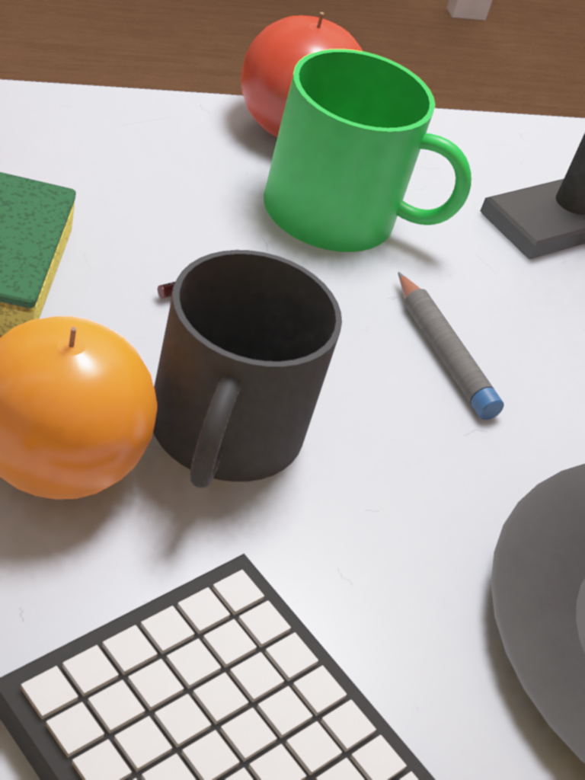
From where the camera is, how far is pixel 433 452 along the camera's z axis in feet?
2.138

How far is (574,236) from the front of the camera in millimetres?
802

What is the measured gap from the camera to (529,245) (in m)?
0.786

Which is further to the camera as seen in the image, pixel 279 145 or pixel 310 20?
pixel 310 20

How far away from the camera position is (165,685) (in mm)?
501

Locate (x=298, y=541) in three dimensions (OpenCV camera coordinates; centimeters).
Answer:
(0.3, 7.2, 59.0)

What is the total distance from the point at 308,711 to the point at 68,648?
101mm

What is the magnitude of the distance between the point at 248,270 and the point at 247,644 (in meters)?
0.189

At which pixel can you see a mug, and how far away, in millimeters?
(255, 393), 564 millimeters

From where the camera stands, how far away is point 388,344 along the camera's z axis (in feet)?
2.312

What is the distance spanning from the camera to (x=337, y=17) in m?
2.474

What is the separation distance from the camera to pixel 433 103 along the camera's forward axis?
2.391 feet

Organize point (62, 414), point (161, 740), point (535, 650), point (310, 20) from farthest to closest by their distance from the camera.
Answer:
point (310, 20)
point (535, 650)
point (62, 414)
point (161, 740)

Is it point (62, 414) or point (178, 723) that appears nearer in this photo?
point (178, 723)

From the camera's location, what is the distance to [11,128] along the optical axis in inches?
30.35

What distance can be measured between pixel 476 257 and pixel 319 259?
10.6 centimetres

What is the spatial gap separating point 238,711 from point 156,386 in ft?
0.571

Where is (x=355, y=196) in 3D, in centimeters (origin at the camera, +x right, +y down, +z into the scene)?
(3.7, -11.3, 72.6)
